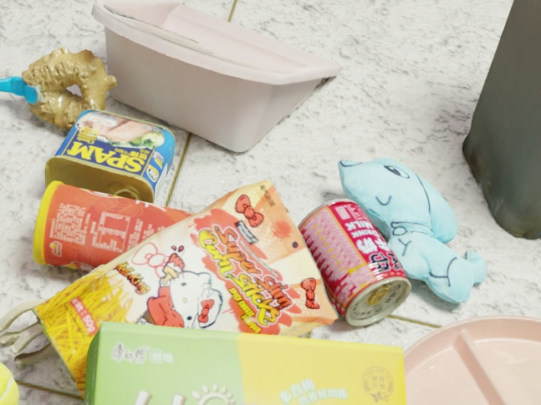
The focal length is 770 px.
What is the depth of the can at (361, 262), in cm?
65.4
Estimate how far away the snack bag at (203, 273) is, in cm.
57.8
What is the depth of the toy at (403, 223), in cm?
70.4
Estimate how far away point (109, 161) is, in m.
0.68
